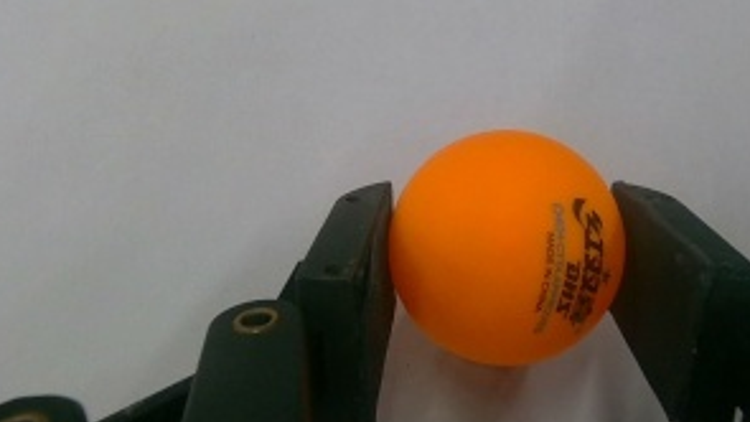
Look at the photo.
Can you tell how far the orange ball is from the camera?
7.5 centimetres
How much jaw opening does the orange ball require?
3.5 centimetres
